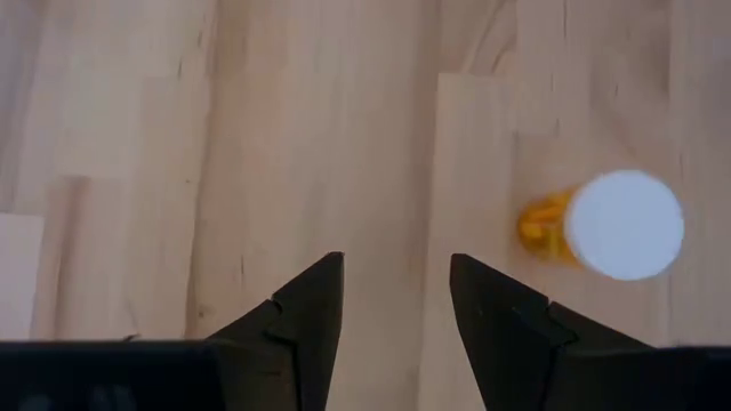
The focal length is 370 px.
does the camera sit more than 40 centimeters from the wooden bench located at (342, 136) no
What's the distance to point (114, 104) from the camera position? 22.7 centimeters
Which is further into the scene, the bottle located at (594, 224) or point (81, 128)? point (81, 128)
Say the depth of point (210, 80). 22.7 centimeters
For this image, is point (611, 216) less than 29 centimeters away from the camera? yes
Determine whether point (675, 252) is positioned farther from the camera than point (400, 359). no
